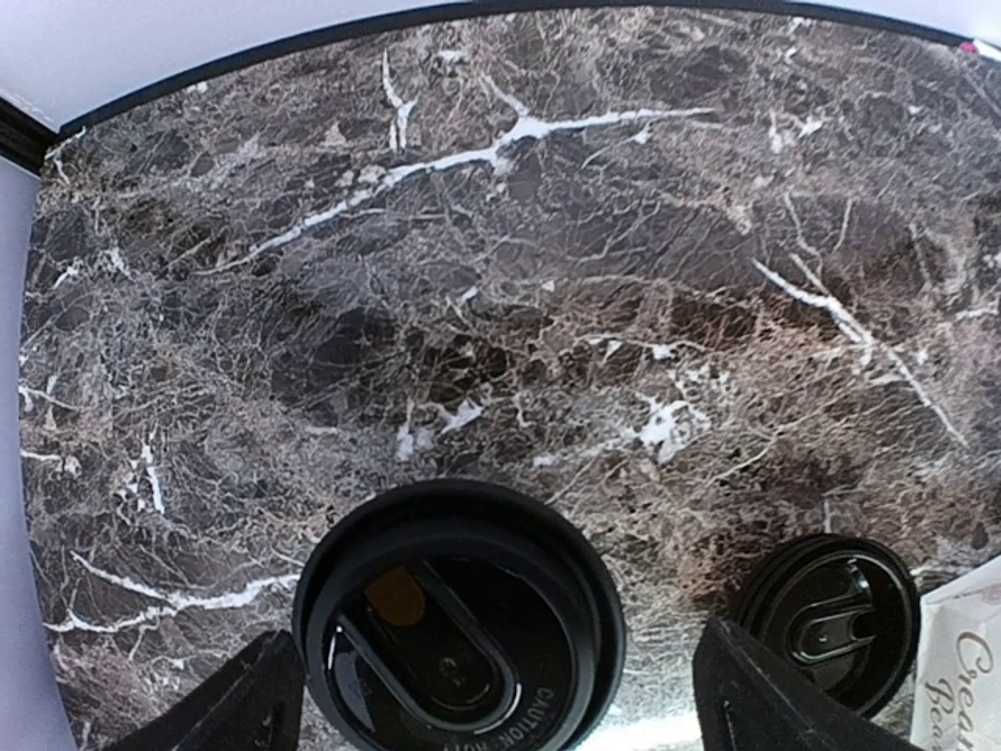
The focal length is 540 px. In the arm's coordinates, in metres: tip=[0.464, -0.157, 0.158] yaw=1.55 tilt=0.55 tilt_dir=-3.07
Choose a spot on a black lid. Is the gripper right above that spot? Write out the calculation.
Black lid: at (457, 618)
Spot straight below the gripper: (505, 625)
Offset right in the image ≈ -0.011 m
Offset up in the image ≈ 0.002 m
Image right, in the arm's axes = (cos(yaw), sin(yaw)) = (cos(1.55), sin(1.55)) = (0.021, 1.000)
Image up, in the arm's axes = (-sin(yaw), cos(yaw)) = (-1.000, 0.021)
Move = offset right × image right + offset up × image up = -0.011 × (0.021, 1.000) + 0.002 × (-1.000, 0.021) = (-0.002, -0.011) m
Target = tip + move = (0.464, -0.157) + (-0.002, -0.011) = (0.462, -0.168) m
Distance to move = √((-0.002)² + (-0.011)²) = 0.011 m
Lined up (within 0.02 m)? 0.011 < 0.02, so yes
